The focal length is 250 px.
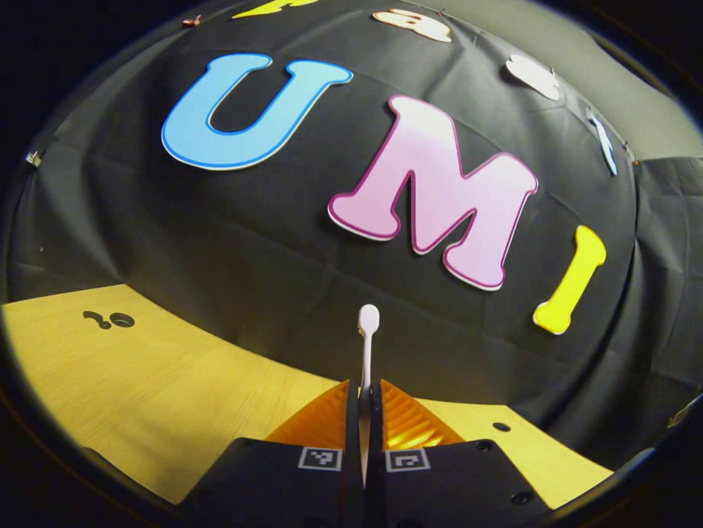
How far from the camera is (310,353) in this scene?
0.422 m

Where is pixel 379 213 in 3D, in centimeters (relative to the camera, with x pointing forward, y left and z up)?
(37.8, -4.3, 8.9)

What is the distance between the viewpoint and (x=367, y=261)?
1.289ft

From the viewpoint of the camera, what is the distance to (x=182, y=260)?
14.48 inches

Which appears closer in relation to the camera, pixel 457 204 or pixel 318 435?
pixel 318 435

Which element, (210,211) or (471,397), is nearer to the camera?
(210,211)

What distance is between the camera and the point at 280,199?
0.361m

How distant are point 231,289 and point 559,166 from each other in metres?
0.769

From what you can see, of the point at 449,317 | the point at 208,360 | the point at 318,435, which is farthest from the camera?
the point at 449,317

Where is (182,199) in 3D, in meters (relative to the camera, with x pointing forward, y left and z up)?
(0.341, 0.291, 0.127)

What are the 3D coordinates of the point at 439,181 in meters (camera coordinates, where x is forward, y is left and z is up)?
(0.377, -0.144, 0.158)

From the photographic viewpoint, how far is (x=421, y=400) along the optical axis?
45.9cm

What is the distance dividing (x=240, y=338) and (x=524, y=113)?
825 mm

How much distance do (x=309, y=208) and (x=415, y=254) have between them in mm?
189

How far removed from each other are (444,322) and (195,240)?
1.550 ft

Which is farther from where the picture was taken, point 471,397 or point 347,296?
point 471,397

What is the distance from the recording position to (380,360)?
0.433 m

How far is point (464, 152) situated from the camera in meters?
0.373

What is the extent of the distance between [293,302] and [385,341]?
18.1 cm

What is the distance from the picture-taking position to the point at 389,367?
0.438 meters

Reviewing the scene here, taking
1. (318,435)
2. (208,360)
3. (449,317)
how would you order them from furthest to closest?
(449,317) → (208,360) → (318,435)

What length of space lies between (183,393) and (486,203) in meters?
0.591

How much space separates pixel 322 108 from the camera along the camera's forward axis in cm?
33.8
